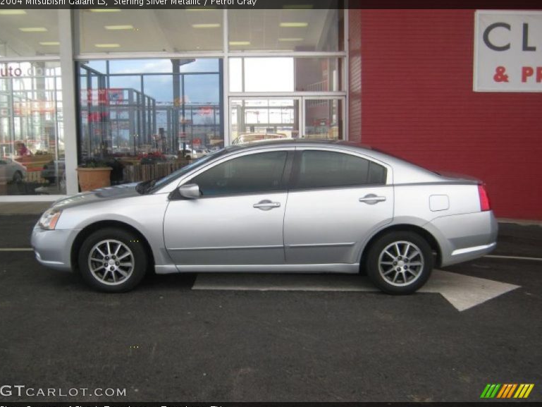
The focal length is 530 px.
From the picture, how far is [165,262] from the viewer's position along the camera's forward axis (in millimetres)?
5241

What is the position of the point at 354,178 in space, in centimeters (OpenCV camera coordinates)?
(84, -26, 536)

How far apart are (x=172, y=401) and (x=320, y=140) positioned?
3253 millimetres

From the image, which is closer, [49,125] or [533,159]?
[533,159]

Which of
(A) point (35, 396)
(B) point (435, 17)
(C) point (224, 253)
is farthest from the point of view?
(B) point (435, 17)

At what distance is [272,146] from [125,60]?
26.3 feet

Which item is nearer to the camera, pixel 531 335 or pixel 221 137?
pixel 531 335

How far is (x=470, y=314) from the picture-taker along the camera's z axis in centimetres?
482

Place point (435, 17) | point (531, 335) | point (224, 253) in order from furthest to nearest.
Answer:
point (435, 17), point (224, 253), point (531, 335)

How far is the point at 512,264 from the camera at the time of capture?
675 cm

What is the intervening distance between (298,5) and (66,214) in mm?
8683

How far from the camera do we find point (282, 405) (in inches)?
127

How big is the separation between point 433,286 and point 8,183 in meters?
10.8

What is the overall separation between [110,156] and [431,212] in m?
9.15

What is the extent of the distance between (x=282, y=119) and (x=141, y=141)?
133 inches

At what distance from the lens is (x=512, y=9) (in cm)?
986

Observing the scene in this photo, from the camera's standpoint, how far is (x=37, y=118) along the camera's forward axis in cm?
1265

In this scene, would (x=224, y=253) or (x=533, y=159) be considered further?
(x=533, y=159)

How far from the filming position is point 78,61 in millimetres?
12311

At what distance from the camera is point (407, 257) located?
523cm

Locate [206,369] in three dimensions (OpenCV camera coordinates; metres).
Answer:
(-0.45, 1.15, 3.67)

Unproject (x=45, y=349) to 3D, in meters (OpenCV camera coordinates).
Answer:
(-1.68, 1.09, 3.97)

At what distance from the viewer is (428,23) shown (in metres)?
9.93
